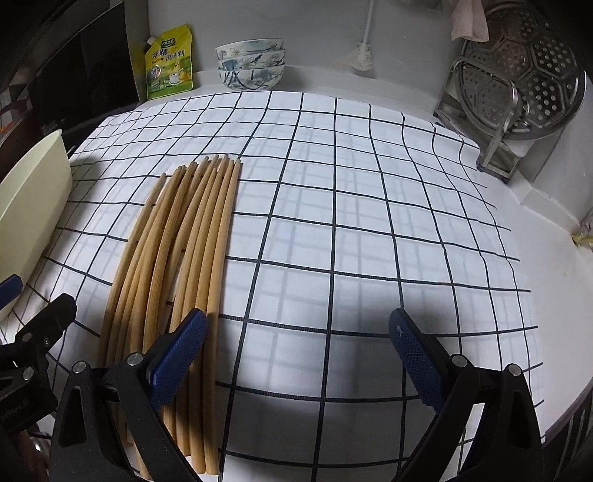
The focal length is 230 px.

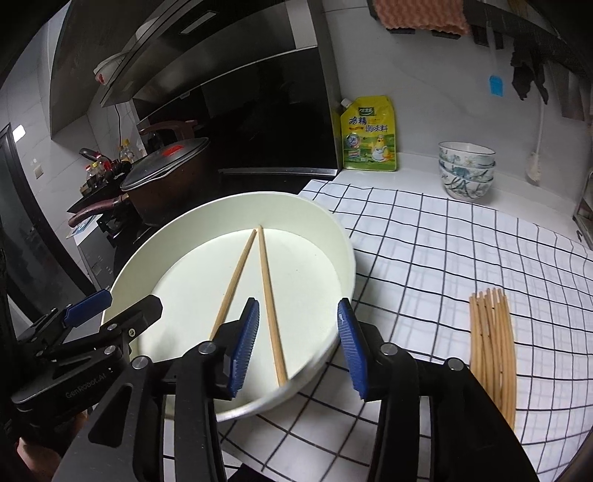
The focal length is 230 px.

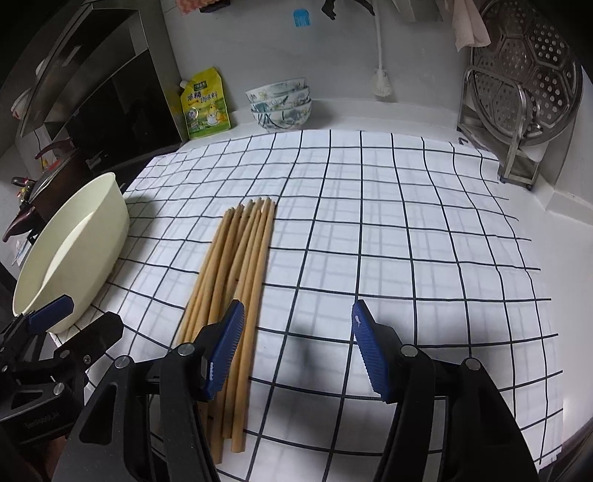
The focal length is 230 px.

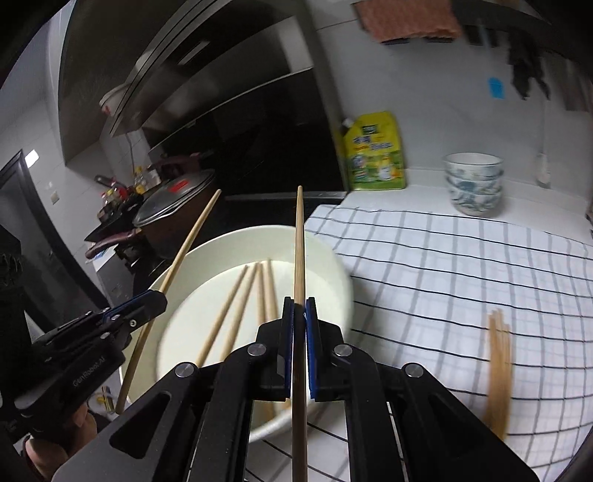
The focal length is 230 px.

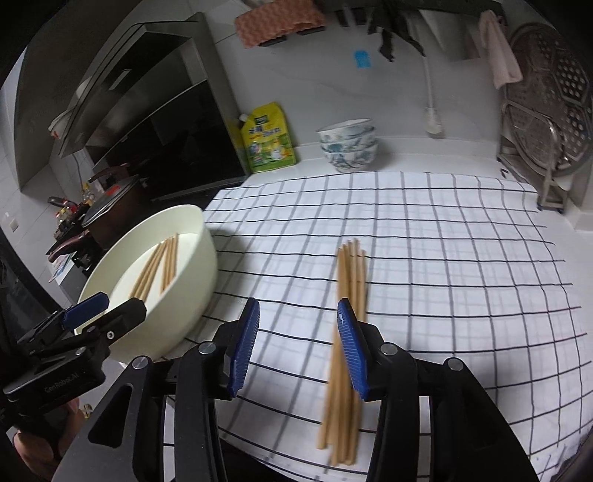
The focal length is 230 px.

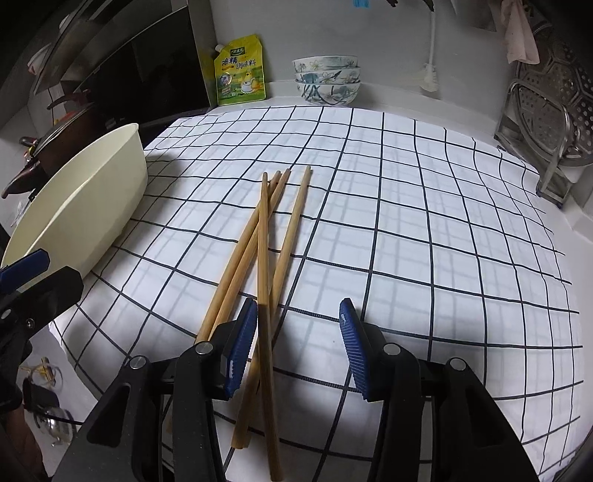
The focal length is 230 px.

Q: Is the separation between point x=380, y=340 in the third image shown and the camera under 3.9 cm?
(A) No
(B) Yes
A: A
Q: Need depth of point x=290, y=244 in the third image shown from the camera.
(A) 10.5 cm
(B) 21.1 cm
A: B
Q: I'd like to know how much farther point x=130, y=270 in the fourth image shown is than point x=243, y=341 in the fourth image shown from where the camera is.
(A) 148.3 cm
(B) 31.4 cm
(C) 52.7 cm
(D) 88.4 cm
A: B
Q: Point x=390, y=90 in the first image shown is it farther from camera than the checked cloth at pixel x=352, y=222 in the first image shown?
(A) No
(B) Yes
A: B
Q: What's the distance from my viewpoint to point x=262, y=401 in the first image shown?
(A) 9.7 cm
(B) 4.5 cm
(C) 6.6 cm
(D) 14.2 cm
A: A
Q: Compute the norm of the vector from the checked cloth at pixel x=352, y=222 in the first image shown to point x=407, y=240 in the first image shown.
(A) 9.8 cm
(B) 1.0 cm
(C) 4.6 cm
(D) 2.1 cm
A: C
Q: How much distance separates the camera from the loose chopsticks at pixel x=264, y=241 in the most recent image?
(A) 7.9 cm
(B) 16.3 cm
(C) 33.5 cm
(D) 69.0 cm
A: B
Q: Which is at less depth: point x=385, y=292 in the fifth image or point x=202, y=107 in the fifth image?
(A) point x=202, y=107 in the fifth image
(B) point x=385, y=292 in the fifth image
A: B
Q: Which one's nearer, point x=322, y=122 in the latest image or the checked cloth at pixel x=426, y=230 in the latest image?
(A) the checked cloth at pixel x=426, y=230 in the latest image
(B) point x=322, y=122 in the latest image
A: A
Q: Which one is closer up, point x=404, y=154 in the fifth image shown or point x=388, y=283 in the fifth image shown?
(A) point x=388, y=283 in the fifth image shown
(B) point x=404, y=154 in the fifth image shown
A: A
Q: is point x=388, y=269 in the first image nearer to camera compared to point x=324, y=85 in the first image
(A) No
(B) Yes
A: B
